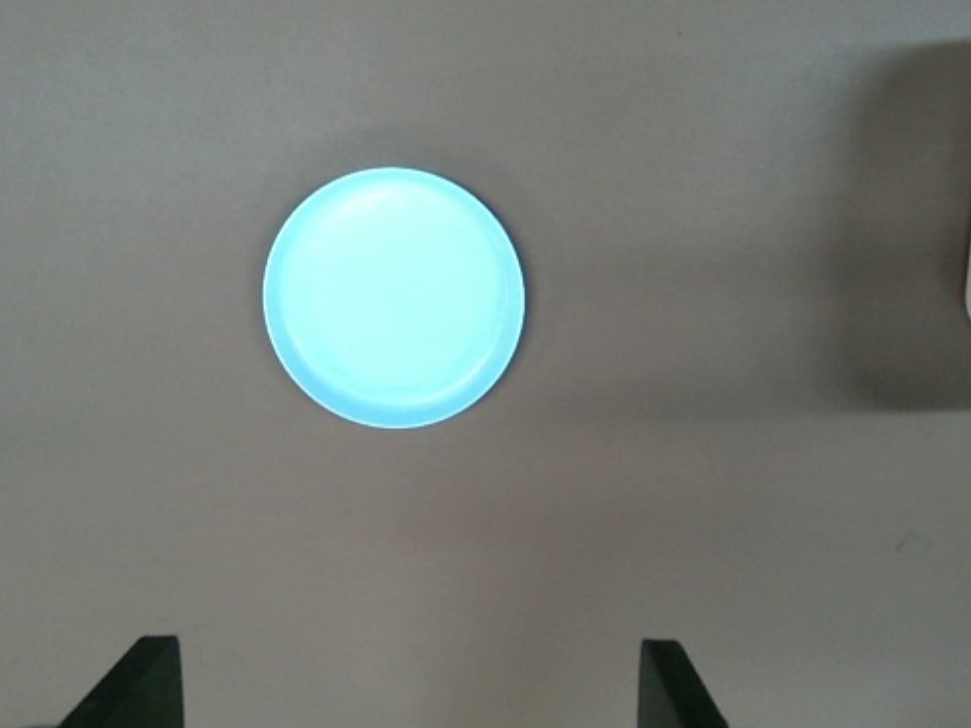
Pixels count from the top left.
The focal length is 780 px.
[request] For the next grasp on the blue plate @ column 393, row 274, shift left or shift right?
[reply] left
[request] Approach-axis distance from fingertips to the blue plate, please. Measure in centimeters. Number only.
[reply] 40.9
[request] In the robot's wrist image, does the tool tip move up or down to aim at the blue plate?
[reply] up
